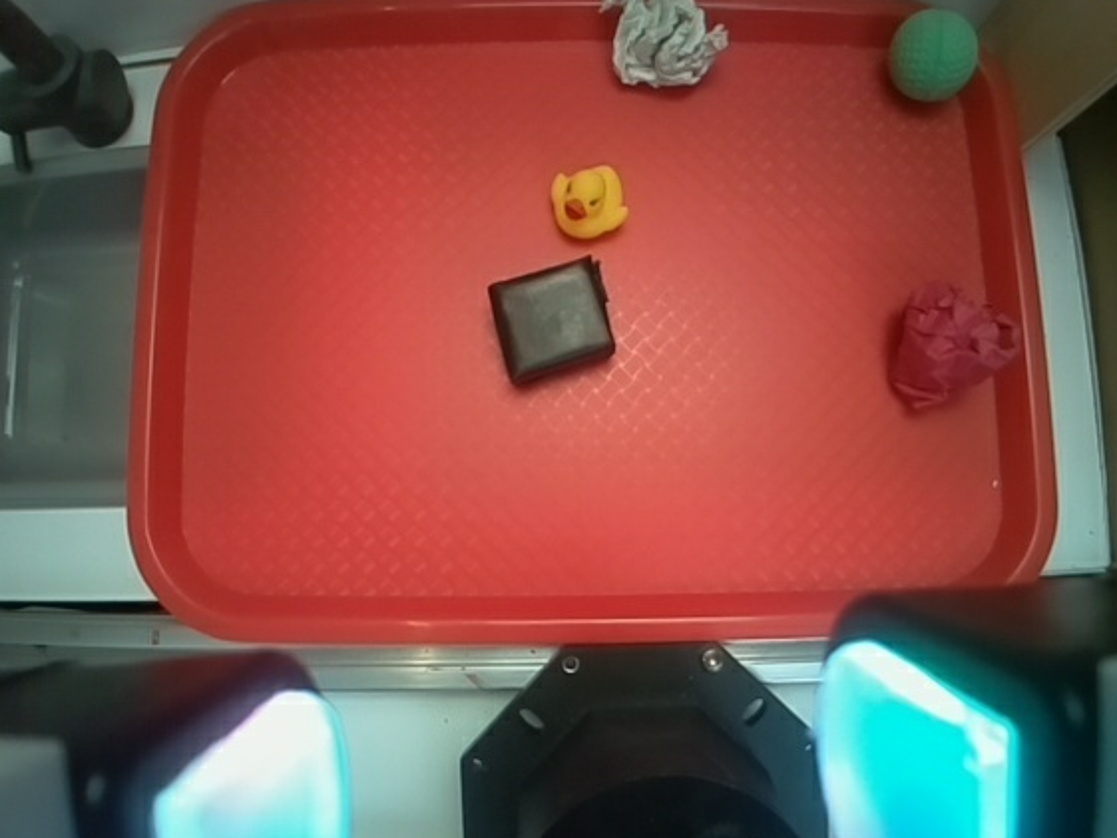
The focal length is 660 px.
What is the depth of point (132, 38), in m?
0.301
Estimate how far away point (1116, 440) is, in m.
0.295
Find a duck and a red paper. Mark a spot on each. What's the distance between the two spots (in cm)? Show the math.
Duck: at (588, 202), depth ≈ 28.0 cm
Red paper: at (950, 343), depth ≈ 26.5 cm
Offset across the image ≈ 16.2 cm
Depth offset = 28.0 - 26.5 = 1.5 cm
Total distance = √(offset across the image² + depth offset²) = √(16.2² + 1.5²) = 16.3 cm
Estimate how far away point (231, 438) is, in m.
0.292
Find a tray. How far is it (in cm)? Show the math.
Position in the image: (385, 552)
Edge pixels: (138, 320), (1038, 313)
Apparent size = √((1038 - 138)² + (320 - 313)²) = 900 px
True size ≈ 40.4 cm
Distance = focal length · true size / apparent size = 660 · 40.4 / 900 = 29.6 cm
